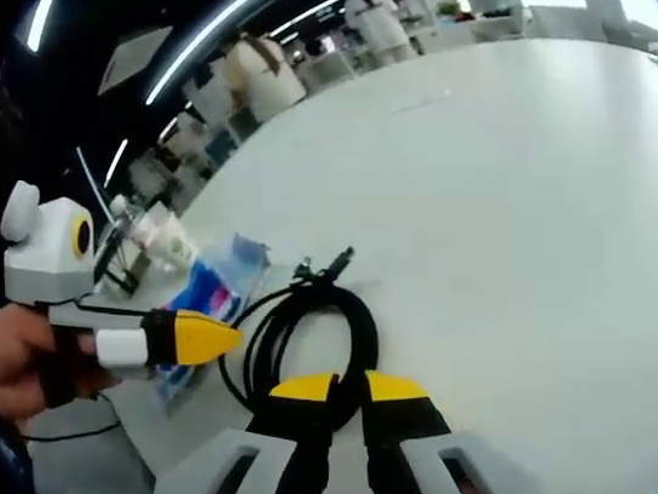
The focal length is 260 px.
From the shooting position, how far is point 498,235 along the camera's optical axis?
0.471ft

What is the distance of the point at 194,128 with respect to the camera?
2919 millimetres

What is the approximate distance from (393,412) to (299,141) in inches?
21.25

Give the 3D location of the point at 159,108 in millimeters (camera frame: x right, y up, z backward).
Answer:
(-3247, 2609, -3528)

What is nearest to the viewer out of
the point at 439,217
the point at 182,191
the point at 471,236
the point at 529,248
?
the point at 529,248

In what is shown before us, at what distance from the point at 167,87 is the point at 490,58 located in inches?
201.83

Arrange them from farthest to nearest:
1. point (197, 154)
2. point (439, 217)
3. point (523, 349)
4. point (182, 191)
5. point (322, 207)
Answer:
point (182, 191)
point (197, 154)
point (322, 207)
point (439, 217)
point (523, 349)

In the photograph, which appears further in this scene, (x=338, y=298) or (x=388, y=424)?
(x=338, y=298)

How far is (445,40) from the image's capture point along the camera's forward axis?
6.325ft

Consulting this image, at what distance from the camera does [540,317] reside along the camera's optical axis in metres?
0.10

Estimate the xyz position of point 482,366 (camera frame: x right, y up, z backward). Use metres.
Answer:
(0.076, -0.060, -0.102)

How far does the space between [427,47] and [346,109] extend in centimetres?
261.7

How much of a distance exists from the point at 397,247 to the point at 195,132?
3.73 meters

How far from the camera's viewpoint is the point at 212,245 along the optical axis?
0.38 m

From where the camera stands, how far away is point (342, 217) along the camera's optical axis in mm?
244

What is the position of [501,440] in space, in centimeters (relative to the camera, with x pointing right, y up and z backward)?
(7.7, -8.8, -7.1)

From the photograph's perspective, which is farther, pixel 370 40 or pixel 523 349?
pixel 370 40

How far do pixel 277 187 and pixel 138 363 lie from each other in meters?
0.33

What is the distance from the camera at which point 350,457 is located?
0.10 metres

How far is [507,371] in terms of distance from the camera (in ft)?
0.30

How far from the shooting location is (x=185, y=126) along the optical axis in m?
2.84

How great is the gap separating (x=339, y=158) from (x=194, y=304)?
266mm

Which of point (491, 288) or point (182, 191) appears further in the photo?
point (182, 191)
